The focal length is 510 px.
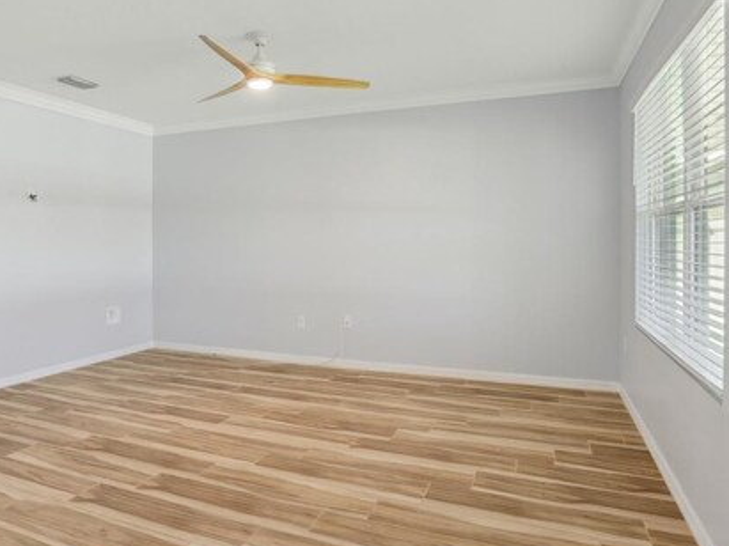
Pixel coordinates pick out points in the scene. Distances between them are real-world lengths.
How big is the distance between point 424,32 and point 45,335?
4.18 meters

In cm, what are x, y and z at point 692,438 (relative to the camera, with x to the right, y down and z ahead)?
(137, 69, 242)

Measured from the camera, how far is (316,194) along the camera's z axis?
5.17 m

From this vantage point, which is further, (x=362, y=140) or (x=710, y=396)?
(x=362, y=140)

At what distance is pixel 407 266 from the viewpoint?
16.2 feet

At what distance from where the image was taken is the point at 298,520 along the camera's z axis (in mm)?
2349

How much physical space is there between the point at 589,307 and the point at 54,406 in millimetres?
4337

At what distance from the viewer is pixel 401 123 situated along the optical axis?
16.0ft

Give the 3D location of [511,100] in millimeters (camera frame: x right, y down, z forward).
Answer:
(1261, -1522, 4599)

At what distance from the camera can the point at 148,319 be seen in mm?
5809

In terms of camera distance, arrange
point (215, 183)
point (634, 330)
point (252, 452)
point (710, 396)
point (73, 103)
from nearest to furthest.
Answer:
point (710, 396), point (252, 452), point (634, 330), point (73, 103), point (215, 183)

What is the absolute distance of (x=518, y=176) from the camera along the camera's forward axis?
15.2ft

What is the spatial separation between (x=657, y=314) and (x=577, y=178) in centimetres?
168

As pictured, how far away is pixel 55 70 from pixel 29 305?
2.10 metres

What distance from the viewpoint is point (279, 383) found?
4549 millimetres

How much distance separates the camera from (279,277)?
535 centimetres

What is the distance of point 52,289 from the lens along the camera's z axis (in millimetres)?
4551

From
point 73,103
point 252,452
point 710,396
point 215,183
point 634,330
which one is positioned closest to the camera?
point 710,396

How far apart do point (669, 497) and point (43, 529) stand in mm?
2872

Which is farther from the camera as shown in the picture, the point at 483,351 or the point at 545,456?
the point at 483,351

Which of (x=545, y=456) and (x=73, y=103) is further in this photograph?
(x=73, y=103)

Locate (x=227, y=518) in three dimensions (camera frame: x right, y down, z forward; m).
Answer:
(-0.63, 1.10, 2.33)

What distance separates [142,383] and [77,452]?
1.49m
